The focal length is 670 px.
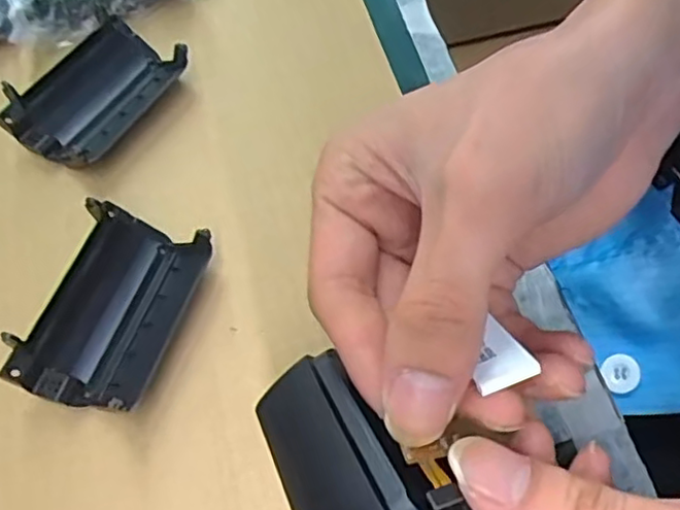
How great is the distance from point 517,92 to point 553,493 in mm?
95

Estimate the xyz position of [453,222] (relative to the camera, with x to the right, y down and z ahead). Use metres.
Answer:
(0.026, -0.008, 0.154)

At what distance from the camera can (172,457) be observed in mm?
228

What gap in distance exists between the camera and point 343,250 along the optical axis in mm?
189

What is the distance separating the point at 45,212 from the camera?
0.277 m

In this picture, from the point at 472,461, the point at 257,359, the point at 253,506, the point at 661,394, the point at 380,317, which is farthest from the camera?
the point at 661,394

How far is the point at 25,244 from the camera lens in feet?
0.888

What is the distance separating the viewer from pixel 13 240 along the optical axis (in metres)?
0.271

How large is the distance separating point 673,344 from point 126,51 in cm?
29.6

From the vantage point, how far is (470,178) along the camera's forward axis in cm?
15.3

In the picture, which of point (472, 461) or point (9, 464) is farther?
point (9, 464)

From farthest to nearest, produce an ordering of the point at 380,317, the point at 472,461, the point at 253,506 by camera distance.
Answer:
the point at 253,506, the point at 380,317, the point at 472,461

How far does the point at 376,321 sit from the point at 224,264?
0.337ft

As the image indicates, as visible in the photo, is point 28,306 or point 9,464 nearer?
point 9,464

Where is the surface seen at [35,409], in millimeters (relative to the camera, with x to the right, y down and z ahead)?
(-106, 54, 237)

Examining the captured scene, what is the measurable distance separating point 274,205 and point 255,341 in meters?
0.061

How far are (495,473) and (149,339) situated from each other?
0.147m

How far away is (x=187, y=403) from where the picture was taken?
0.237 meters

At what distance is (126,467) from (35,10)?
0.692 ft

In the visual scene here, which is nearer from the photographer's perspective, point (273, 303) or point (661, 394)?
point (273, 303)

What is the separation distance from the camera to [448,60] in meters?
0.327

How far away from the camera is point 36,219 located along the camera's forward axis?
0.902ft

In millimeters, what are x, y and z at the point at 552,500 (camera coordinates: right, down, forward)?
(46, 53, 140)
